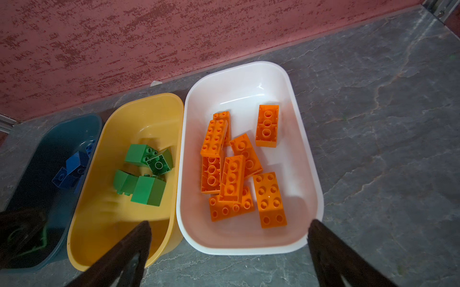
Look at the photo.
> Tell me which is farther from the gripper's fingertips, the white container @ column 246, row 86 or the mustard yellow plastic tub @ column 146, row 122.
the mustard yellow plastic tub
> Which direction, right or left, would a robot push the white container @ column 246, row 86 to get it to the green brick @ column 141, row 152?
left
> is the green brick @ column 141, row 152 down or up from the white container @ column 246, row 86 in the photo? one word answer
down
